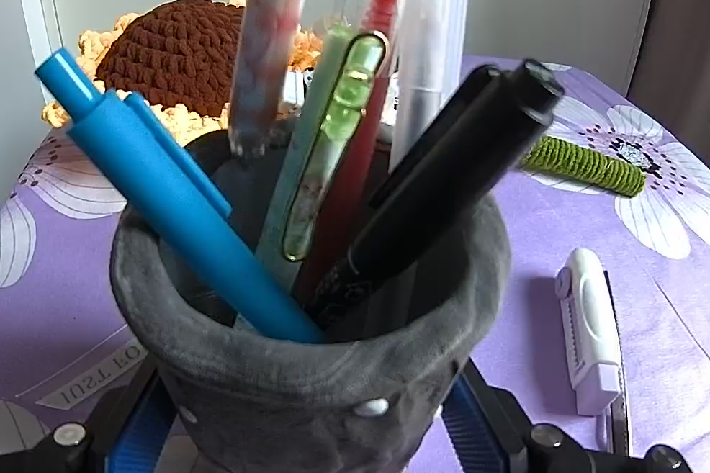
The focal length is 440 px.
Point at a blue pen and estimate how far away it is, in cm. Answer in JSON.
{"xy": [109, 132], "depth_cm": 6.1}
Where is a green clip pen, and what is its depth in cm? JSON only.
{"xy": [365, 53], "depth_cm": 7.2}
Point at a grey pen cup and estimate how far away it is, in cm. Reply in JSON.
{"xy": [309, 434], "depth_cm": 6.3}
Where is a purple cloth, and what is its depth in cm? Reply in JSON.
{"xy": [52, 317], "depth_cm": 17.5}
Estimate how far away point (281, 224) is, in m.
0.09
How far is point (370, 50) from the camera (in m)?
0.07
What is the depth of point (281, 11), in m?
0.07
